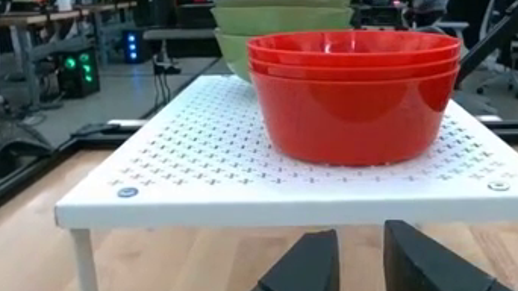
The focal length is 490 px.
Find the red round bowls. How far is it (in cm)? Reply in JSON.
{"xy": [350, 87], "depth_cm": 24.0}
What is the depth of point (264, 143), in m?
0.304
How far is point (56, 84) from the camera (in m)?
4.981
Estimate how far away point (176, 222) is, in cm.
22.3
